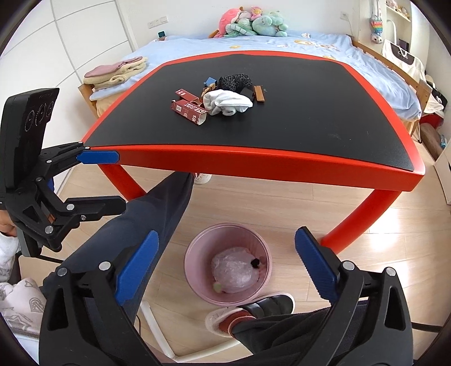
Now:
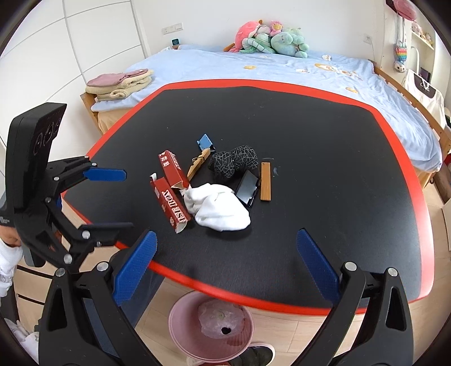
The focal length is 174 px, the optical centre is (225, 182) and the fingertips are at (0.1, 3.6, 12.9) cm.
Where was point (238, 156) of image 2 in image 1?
[237, 77]
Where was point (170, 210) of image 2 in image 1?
[192, 111]
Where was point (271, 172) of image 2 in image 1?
[262, 90]
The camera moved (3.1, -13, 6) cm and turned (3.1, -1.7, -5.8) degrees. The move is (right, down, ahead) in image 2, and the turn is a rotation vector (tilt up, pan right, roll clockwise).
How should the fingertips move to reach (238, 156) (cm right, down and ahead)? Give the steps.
In image 1: (237, 77)
Lens distortion: too large to triangulate
Depth by eye ≈ 20.3 cm
Right of the camera = (x - centre x) * depth / focal length = (238 - 225) * 20.3 / 174 = 1.5 cm
Down from the camera = (y - centre y) * depth / focal length = (156 - 182) * 20.3 / 174 = -3.0 cm
Offset = (right, down, depth) - fingertips = (1.5, -3.0, 20.3) - (0.1, 3.6, 12.9) = (1.4, -6.6, 7.4) cm
Between the fingers? no
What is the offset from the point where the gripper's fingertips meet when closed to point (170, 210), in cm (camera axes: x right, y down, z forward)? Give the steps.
In image 1: (192, 111)
Lens distortion: too large to triangulate
Depth by eye ≈ 18.9 cm
Right of the camera ≈ -6.3 cm
Down from the camera ≈ 3.1 cm
Offset = (right, down, depth) - fingertips = (-6.3, 3.1, 18.9) - (0.1, 3.6, 12.9) = (-6.4, -0.5, 6.0) cm
Between the fingers? no
